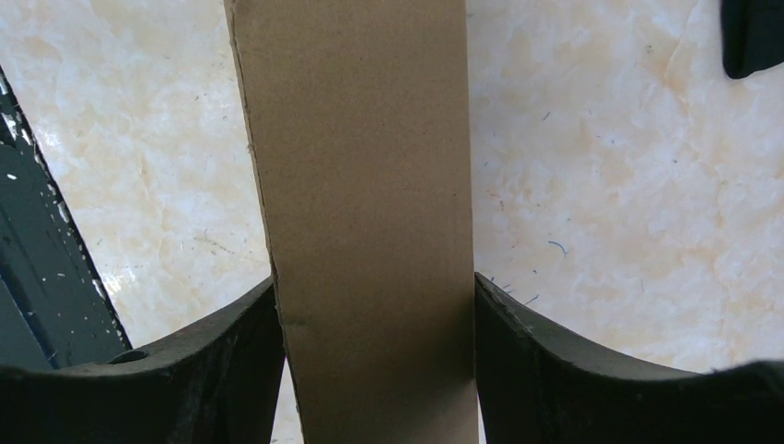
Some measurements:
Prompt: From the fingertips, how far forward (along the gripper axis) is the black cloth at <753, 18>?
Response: 19.6 centimeters

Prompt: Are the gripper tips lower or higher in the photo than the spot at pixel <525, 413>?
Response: higher

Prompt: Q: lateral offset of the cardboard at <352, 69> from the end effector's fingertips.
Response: left 0.5 centimeters

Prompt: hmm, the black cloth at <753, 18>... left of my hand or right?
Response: right

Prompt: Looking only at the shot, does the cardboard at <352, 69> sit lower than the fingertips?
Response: no

